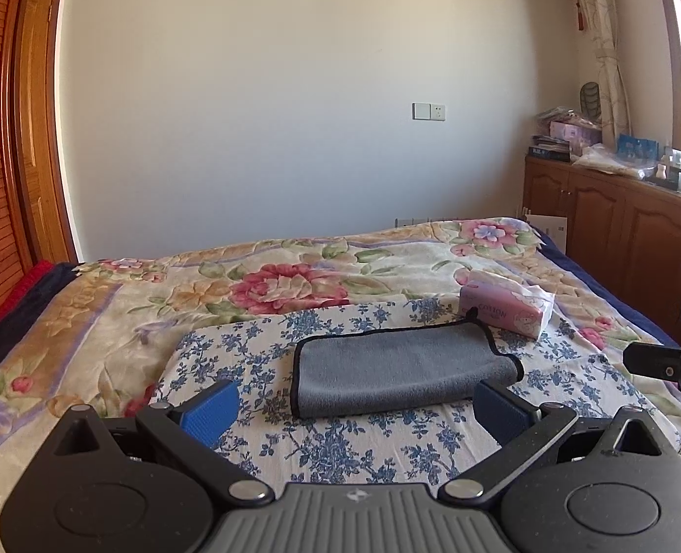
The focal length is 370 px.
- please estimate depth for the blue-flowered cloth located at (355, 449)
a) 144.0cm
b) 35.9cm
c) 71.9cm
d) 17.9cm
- b
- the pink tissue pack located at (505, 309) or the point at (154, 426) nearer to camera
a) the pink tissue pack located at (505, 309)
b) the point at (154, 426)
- b
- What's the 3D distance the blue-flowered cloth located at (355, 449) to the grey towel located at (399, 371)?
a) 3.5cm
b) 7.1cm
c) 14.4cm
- c
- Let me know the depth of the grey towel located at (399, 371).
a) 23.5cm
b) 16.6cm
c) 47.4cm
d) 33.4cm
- c
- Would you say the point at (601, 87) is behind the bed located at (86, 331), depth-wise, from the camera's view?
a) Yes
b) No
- a
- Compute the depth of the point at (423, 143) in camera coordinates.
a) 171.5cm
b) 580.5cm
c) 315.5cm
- a
